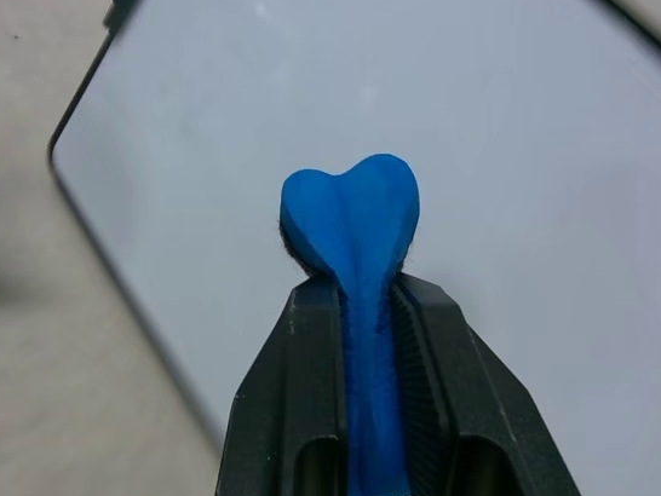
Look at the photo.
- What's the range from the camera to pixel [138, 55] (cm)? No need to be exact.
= 21
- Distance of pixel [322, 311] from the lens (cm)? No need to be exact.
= 8
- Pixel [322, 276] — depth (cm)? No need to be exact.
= 9
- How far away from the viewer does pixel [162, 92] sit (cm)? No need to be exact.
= 21
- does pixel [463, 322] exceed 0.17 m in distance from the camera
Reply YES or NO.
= NO
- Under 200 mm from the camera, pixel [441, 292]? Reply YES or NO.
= YES
